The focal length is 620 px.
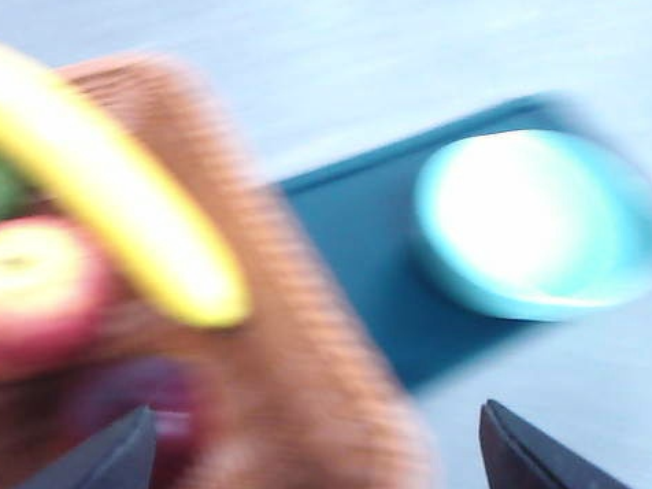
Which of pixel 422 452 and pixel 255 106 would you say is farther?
pixel 255 106

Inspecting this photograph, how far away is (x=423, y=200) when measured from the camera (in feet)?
1.391

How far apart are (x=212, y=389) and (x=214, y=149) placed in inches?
4.97

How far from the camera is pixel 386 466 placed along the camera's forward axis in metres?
0.257

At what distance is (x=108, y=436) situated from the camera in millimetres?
106

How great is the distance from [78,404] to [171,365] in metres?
0.040

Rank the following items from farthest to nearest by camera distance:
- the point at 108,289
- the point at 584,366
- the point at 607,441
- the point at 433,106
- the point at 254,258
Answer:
the point at 433,106 → the point at 584,366 → the point at 607,441 → the point at 254,258 → the point at 108,289

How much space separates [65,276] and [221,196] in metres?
0.094

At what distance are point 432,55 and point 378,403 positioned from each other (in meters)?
0.339

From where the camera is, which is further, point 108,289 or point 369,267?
point 369,267

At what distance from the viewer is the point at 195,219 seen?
1.110 feet

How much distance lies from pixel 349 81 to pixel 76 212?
248mm

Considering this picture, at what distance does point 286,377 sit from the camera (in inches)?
11.93

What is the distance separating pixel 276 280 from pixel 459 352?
0.126 m

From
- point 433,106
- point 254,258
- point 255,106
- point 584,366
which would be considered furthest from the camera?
point 433,106

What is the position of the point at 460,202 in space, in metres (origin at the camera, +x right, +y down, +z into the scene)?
(0.087, -0.027, 0.404)

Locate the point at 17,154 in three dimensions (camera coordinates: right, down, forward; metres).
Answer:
(-0.148, -0.043, 0.300)

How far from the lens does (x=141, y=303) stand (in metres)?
0.331

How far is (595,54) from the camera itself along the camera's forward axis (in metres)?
0.556

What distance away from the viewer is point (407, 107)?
1.565 feet

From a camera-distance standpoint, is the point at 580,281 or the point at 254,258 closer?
the point at 254,258

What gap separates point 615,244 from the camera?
0.364m

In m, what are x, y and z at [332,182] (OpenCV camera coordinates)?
(0.004, -0.041, 0.418)
